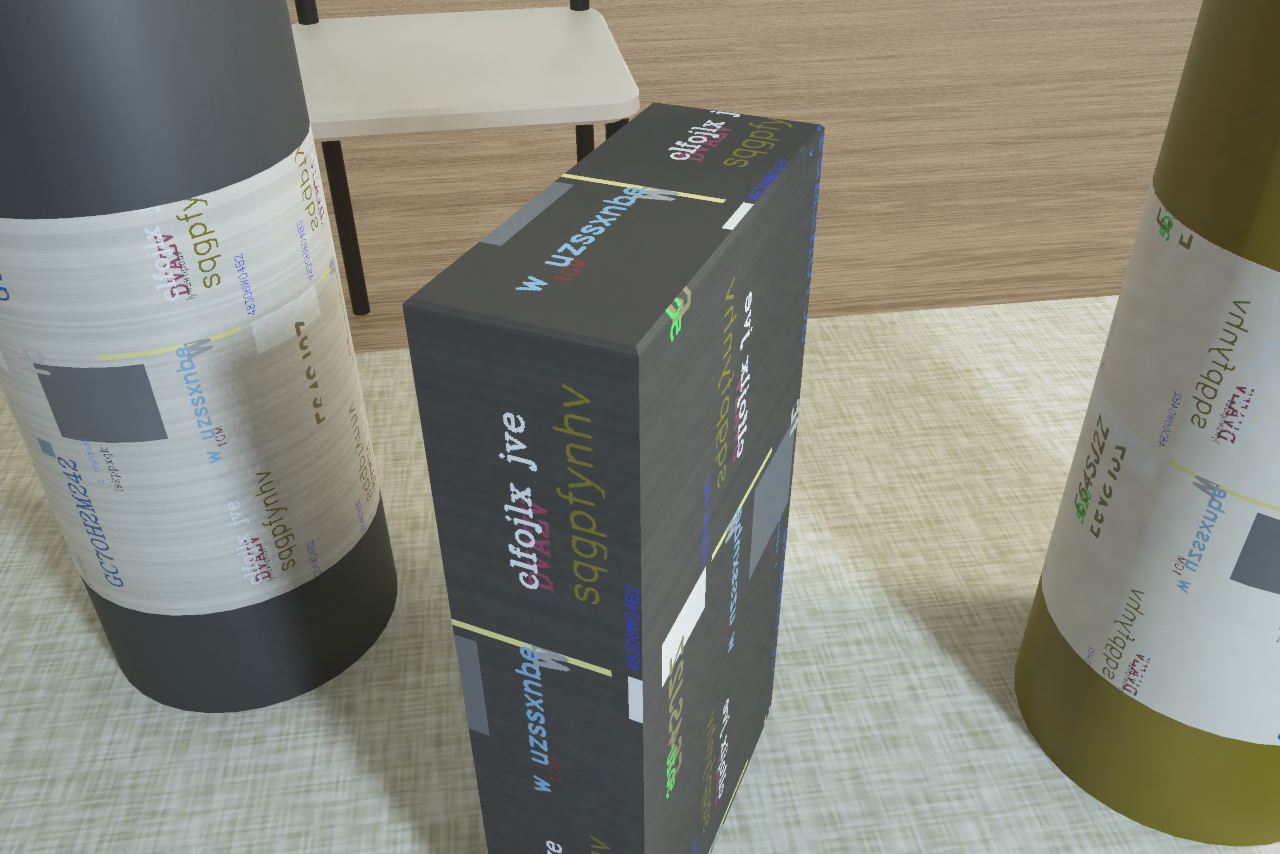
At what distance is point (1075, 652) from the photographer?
0.275 meters

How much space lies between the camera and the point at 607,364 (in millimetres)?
144

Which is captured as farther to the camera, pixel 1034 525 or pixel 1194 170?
pixel 1034 525

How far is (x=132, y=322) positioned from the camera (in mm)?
238

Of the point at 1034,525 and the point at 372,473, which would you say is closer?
the point at 372,473

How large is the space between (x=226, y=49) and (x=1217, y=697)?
26.3cm

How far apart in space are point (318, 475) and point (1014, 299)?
5.447ft

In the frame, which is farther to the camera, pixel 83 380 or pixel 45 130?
pixel 83 380

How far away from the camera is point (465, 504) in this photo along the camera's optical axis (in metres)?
0.171

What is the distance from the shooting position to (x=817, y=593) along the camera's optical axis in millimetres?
350

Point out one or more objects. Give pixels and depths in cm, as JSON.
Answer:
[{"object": "box", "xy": [622, 476], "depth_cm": 15.4}]

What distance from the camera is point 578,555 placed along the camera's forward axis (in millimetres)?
167

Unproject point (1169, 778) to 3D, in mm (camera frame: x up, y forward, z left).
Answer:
(-88, 267, -132)

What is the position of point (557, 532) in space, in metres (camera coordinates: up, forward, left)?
(-0.016, 0.166, 0.013)

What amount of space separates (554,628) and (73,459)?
150 mm

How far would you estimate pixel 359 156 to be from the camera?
2.321 metres

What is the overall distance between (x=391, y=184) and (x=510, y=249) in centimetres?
213.8

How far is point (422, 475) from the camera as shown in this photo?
1.321 feet
